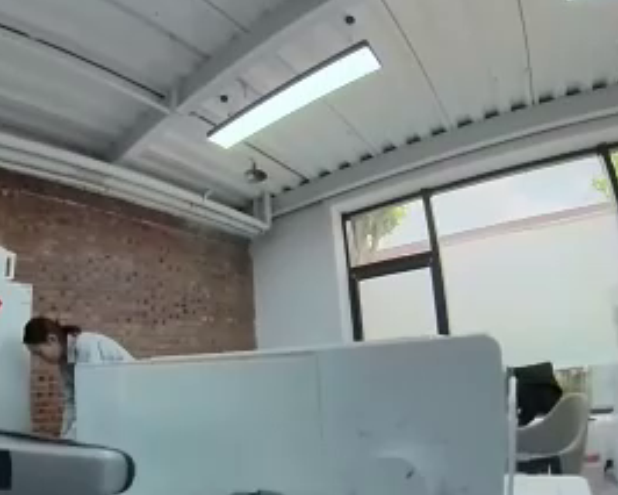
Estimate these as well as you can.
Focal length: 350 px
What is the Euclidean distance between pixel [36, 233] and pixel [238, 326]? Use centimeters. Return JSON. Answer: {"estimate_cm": 217}
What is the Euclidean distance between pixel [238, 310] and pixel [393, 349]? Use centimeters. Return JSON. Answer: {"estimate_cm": 364}
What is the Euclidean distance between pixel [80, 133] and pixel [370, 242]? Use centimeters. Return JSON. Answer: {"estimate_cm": 277}
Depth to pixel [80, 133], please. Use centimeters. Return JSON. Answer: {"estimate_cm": 237}
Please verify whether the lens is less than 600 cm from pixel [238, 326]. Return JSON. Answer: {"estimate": true}
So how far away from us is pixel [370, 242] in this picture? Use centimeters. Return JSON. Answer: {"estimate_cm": 358}
